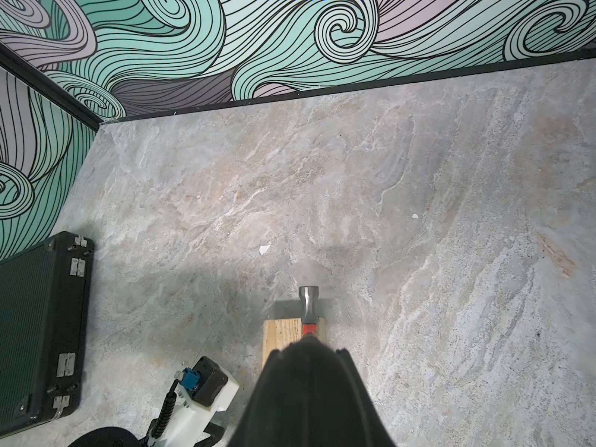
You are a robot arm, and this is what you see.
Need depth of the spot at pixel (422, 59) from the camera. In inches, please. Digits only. 18.4
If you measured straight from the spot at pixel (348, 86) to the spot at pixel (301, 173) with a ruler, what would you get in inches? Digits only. 8.2
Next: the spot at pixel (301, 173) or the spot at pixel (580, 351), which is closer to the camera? spot at pixel (580, 351)
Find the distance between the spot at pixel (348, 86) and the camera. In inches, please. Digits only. 20.2
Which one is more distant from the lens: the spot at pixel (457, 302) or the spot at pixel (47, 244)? spot at pixel (47, 244)
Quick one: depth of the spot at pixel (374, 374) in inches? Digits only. 12.8
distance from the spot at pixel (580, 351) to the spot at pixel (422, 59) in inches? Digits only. 18.7
